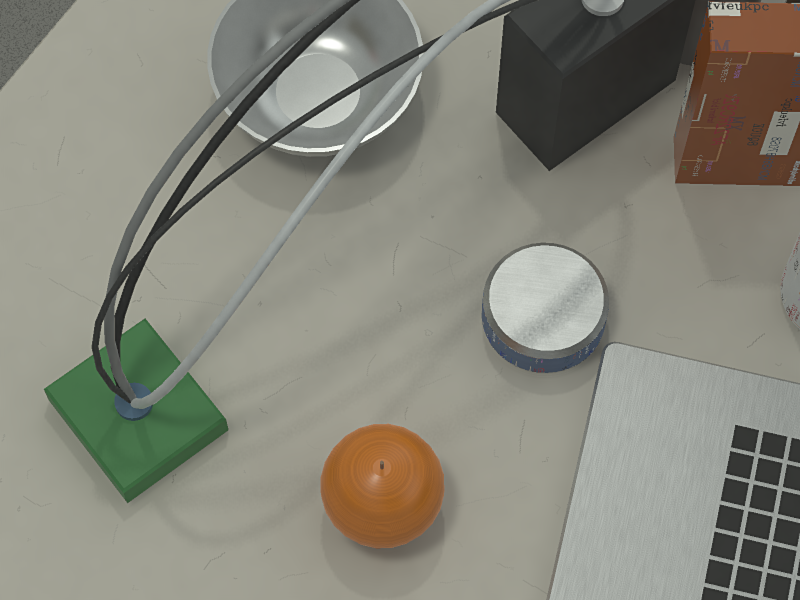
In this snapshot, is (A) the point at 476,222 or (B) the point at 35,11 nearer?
(A) the point at 476,222

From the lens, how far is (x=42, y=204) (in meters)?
1.449

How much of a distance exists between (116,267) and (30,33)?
4.180 feet

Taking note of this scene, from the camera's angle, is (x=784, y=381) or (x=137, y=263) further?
(x=784, y=381)

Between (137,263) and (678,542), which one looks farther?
(678,542)

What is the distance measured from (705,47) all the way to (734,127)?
0.278 ft

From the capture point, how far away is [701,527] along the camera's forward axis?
134.3 cm

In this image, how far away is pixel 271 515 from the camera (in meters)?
1.359

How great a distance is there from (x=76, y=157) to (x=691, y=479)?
1.600ft

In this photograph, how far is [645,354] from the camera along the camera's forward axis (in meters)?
1.391

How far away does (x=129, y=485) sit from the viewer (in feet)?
4.400

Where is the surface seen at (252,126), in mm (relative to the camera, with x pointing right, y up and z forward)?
(-103, 122, 1445)

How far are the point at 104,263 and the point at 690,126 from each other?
41.3 centimetres

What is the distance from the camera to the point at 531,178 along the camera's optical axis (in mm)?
1457

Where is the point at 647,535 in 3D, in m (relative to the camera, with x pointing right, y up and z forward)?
(0.161, -0.153, 1.341)

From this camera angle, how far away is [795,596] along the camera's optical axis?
1324mm

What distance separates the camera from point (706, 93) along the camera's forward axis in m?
1.334
